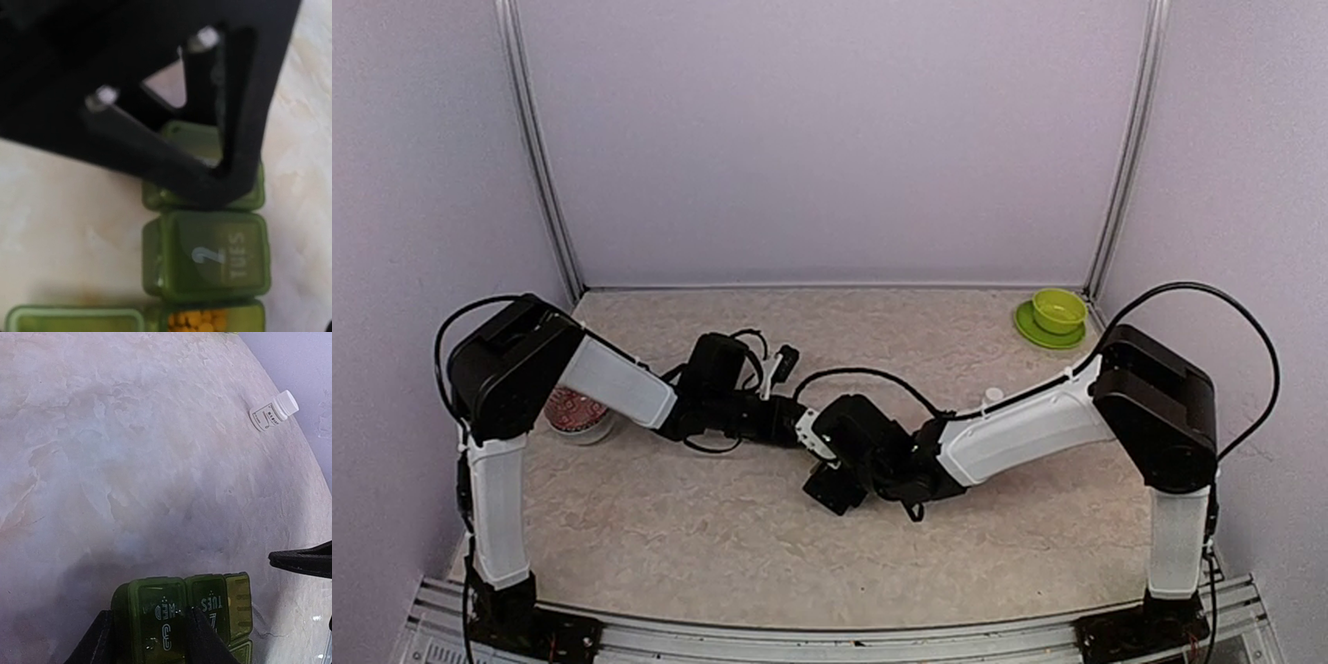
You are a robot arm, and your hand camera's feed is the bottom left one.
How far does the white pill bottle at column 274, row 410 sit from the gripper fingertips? That's about 26.6 centimeters.
